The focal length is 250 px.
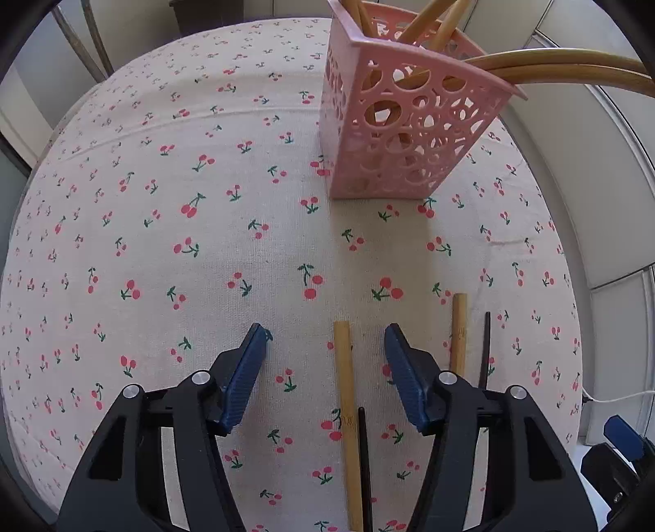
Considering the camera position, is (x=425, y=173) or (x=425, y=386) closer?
(x=425, y=386)

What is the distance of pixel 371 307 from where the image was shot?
0.130m

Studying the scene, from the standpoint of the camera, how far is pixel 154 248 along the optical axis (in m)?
0.128

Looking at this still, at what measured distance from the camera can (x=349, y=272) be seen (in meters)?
0.135

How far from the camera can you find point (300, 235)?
0.455 ft

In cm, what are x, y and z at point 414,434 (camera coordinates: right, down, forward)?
(4.8, 9.2, 11.0)

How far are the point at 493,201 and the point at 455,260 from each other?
7.2cm

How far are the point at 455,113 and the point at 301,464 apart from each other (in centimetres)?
18.0

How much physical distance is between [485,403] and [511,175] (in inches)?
8.33

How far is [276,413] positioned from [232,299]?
0.205 ft

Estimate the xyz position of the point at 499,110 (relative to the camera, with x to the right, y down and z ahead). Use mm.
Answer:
(74, -68, 74)

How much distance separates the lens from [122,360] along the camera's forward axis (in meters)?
0.105

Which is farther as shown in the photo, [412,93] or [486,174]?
[486,174]

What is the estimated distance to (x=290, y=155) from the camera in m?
0.155

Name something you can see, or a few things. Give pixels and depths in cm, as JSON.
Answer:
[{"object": "holder", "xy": [409, 135], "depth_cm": 9.8}, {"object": "cloth", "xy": [163, 245], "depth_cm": 12.9}]

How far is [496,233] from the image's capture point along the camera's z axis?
15.5 centimetres

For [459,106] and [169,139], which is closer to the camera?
[459,106]

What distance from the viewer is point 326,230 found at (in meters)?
0.141
